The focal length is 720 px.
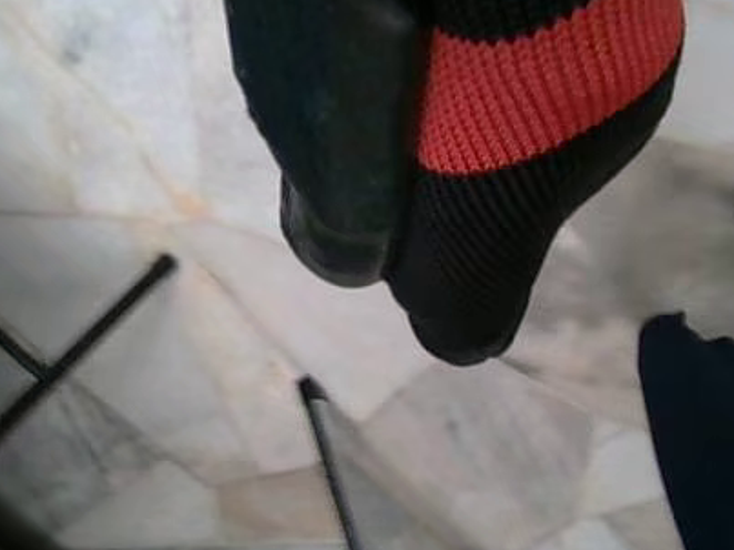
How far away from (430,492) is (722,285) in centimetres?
42.4

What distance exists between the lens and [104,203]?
0.802 m

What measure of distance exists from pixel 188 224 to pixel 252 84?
0.755 m

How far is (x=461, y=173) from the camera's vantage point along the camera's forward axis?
6.1 centimetres

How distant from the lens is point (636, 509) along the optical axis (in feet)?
2.936

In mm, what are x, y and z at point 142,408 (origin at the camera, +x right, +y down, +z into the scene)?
(-277, 166, 910)

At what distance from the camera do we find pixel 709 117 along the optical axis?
2.222ft

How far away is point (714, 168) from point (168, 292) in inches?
22.92

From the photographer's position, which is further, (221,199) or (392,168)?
(221,199)

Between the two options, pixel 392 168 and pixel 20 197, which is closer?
pixel 392 168

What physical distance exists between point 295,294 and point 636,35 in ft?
2.515

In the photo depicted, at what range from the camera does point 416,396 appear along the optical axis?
858mm

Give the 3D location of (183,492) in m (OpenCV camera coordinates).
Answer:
(-0.244, 0.289, 0.966)

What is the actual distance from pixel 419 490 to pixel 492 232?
2.952 feet

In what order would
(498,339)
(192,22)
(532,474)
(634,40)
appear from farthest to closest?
(532,474) > (192,22) > (498,339) > (634,40)

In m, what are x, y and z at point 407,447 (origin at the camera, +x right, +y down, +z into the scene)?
(0.049, 0.211, 0.890)

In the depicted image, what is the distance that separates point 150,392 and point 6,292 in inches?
7.85

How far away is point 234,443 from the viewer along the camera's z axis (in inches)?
36.19

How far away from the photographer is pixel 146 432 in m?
0.926

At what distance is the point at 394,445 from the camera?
2.923 ft

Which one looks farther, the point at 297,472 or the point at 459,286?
the point at 297,472

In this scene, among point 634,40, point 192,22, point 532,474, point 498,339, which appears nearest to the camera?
point 634,40

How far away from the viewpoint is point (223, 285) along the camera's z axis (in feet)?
2.701
